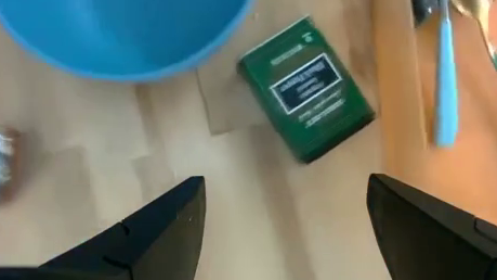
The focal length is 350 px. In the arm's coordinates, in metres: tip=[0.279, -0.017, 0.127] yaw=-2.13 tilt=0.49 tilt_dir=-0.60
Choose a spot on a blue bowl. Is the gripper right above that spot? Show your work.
Blue bowl: at (122, 8)
Spot straight below the gripper: (272, 187)
Offset right in the picture ~ -0.106 m
Offset up in the picture ~ 0.125 m
Picture right, in the arm's axes = (cos(yaw), sin(yaw)) = (cos(-2.13), sin(-2.13)) = (-0.531, -0.848)
Picture up, in the arm's axes = (-sin(yaw), cos(yaw)) = (0.848, -0.531)
Move = offset right * picture right + offset up * picture up = -0.106 * (-0.531, -0.848) + 0.125 * (0.848, -0.531) = (0.162, 0.024) m
New position = tip + move = (0.279, -0.017) + (0.162, 0.024) = (0.441, 0.007) m
Distance to move = sqrt(0.162**2 + 0.024**2) = 0.164 m
Lined up (within 0.02 m)? 0.164 >= 0.02, so no
